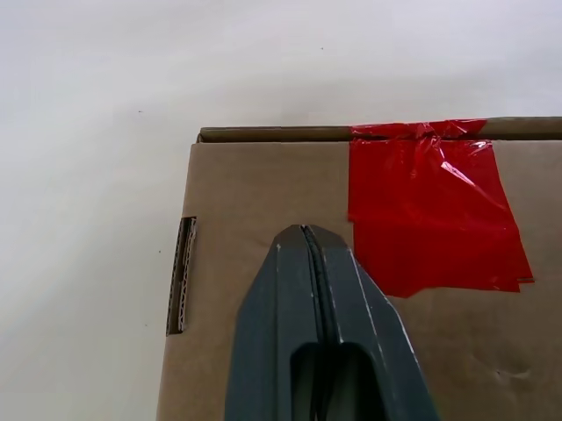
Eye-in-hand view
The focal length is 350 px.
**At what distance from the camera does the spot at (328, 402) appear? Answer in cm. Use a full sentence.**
The estimated depth of the spot at (328, 402) from the camera is 6.0 cm.

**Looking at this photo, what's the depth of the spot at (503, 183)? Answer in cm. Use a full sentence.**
The spot at (503, 183) has a depth from the camera of 10.3 cm.

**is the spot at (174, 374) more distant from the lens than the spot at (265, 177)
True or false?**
false

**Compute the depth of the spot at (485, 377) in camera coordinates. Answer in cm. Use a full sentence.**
Relative to the camera, the spot at (485, 377) sits at a depth of 8.3 cm.

